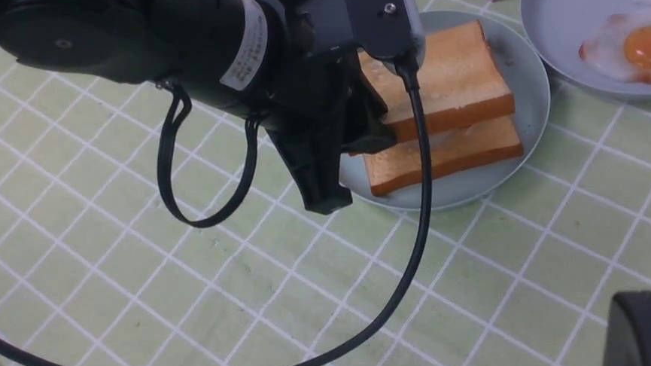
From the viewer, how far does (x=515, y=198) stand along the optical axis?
0.49 m

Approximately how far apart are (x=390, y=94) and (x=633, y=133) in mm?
182

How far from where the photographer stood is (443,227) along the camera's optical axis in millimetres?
499

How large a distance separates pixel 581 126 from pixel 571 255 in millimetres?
106

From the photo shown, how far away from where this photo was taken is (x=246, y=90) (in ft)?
1.16

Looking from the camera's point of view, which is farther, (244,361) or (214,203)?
(214,203)

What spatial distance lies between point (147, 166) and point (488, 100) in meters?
0.31

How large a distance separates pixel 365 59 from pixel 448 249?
0.527 feet

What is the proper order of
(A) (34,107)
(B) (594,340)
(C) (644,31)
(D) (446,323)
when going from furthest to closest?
(A) (34,107), (C) (644,31), (D) (446,323), (B) (594,340)

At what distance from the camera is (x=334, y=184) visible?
0.40 meters

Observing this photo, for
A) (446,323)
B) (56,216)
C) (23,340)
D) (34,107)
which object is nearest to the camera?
(446,323)

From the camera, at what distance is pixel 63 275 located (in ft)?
1.93

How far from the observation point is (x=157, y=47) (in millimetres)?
309

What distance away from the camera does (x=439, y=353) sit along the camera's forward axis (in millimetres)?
454

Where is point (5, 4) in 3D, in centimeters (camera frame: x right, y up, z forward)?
(-12.1, 6.8, 27.2)

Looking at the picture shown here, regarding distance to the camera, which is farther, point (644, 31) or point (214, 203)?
point (214, 203)

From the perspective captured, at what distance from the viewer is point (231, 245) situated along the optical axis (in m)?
0.55

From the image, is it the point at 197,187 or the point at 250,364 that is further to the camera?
the point at 197,187

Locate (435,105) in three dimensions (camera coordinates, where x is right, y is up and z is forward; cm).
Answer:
(8.0, 5.7, 49.4)

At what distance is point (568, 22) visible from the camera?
54.8cm

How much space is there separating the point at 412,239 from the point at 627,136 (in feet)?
0.58

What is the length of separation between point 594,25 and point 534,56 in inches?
2.40

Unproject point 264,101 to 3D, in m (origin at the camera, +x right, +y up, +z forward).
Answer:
(-0.032, 0.043, 0.364)
